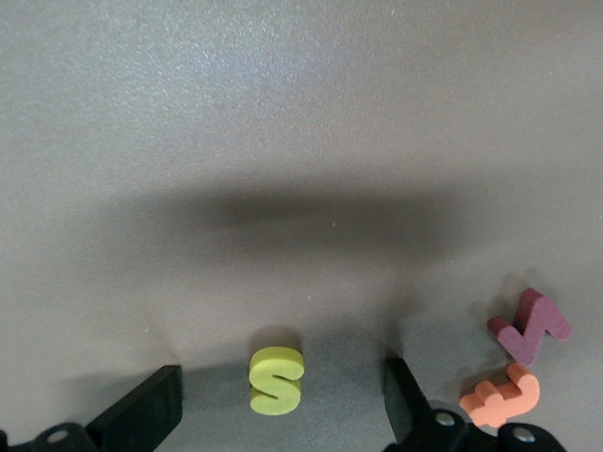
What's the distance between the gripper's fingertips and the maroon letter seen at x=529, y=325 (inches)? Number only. 4.1
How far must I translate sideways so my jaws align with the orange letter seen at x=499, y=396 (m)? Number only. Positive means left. -0.089
